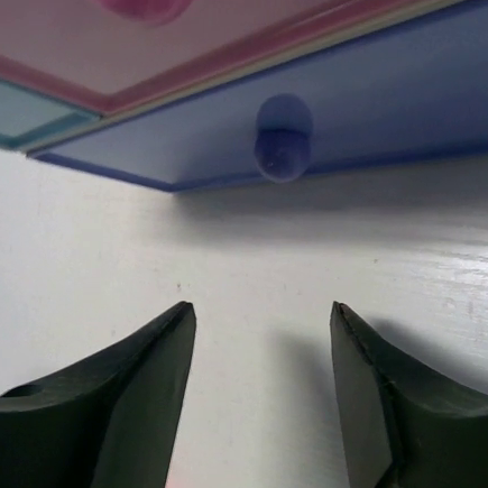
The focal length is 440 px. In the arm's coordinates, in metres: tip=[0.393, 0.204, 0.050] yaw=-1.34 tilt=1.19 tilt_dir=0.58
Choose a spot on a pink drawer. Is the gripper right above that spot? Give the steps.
Pink drawer: at (52, 43)
Going straight down, the gripper lands at: (323, 319)
Error right in the image ≈ 0.002 m
Error up in the image ≈ 0.059 m
Image right, in the arm's axes = (cos(yaw), sin(yaw)) = (cos(-1.34), sin(-1.34)) = (0.229, -0.973)
Image up, in the arm's axes = (-sin(yaw), cos(yaw)) = (0.973, 0.229)
Move = error right × image right + error up × image up = 0.002 × (0.229, -0.973) + 0.059 × (0.973, 0.229) = (0.058, 0.012) m
Goal = tip + move = (0.393, 0.204) + (0.058, 0.012) = (0.451, 0.216) m
Length of the move = √(0.058² + 0.012²) = 0.059 m
Lined up (within 0.02 m)? 0.059 ≥ 0.02, so no
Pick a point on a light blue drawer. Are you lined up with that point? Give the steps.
Light blue drawer: at (15, 118)
Going straight down, the gripper lands at: (323, 319)
Error right in the image ≈ -0.057 m
Error up in the image ≈ 0.066 m
Image right, in the arm's axes = (cos(yaw), sin(yaw)) = (cos(-1.34), sin(-1.34)) = (0.229, -0.973)
Image up, in the arm's axes = (-sin(yaw), cos(yaw)) = (0.973, 0.229)
Move = error right × image right + error up × image up = -0.057 × (0.229, -0.973) + 0.066 × (0.973, 0.229) = (0.051, 0.071) m
Goal = tip + move = (0.393, 0.204) + (0.051, 0.071) = (0.444, 0.275) m
Length of the move = √(0.051² + 0.071²) = 0.087 m
Lined up (within 0.02 m)? 0.087 ≥ 0.02, so no
